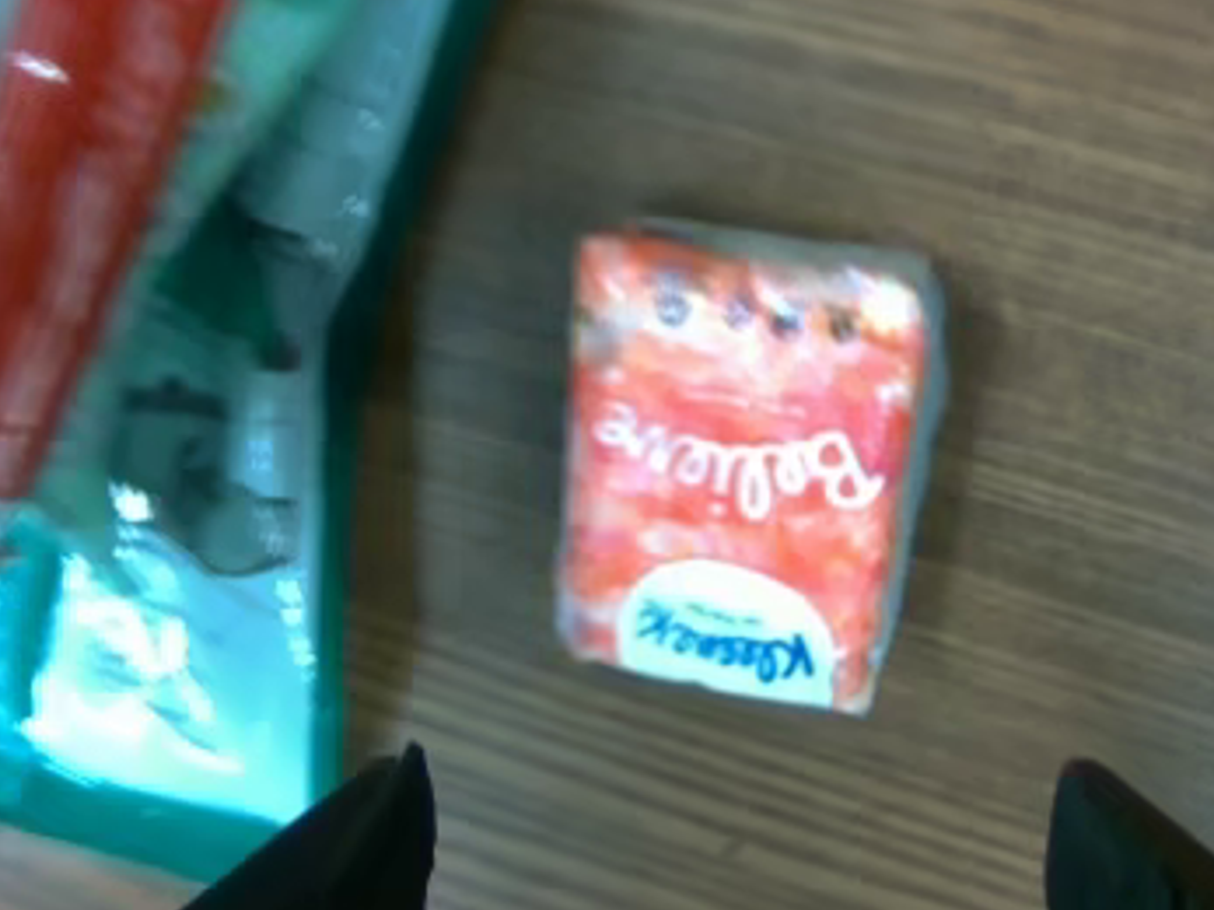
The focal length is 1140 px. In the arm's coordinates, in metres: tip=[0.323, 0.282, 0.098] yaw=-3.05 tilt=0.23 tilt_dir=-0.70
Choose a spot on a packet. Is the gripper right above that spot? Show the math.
Packet: at (760, 341)
Going straight down, the gripper lands at: (827, 488)
Error right in the picture ≈ -0.010 m
Error up in the picture ≈ 0.023 m
Picture right, in the arm's axes = (cos(yaw), sin(yaw)) = (cos(-3.05), sin(-3.05)) = (-0.996, -0.091)
Picture up, in the arm's axes = (-sin(yaw), cos(yaw)) = (0.091, -0.996)
Move = error right · picture right + error up · picture up = -0.010 · (-0.996, -0.091) + 0.023 · (0.091, -0.996) = (0.012, -0.022) m
New position = tip + move = (0.323, 0.282) + (0.012, -0.022) = (0.335, 0.260) m
Distance to move = √(0.012² + (-0.022)²) = 0.025 m
Lined up (within 0.02 m)? 0.025 ≥ 0.02, so no
